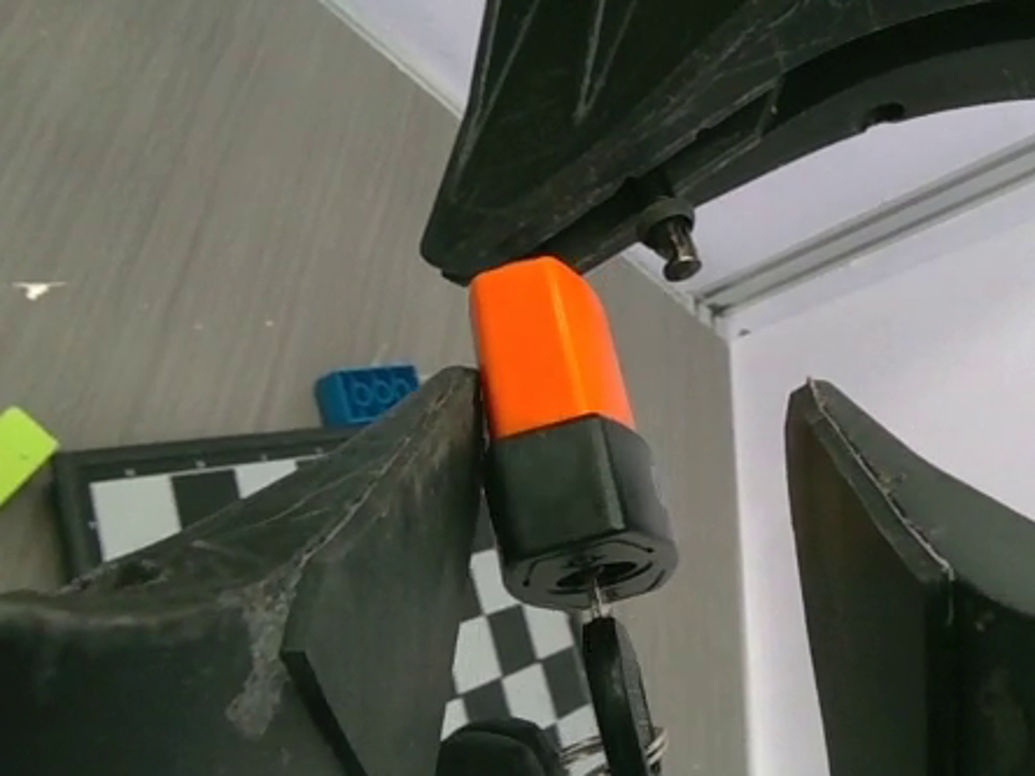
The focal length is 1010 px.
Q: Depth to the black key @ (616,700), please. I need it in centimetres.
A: Roughly 13.0cm.
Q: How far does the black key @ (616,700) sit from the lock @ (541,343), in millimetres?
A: Roughly 48mm.
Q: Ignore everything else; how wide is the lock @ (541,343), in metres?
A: Roughly 0.020m.
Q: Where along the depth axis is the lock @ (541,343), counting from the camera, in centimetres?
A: Roughly 14.1cm.
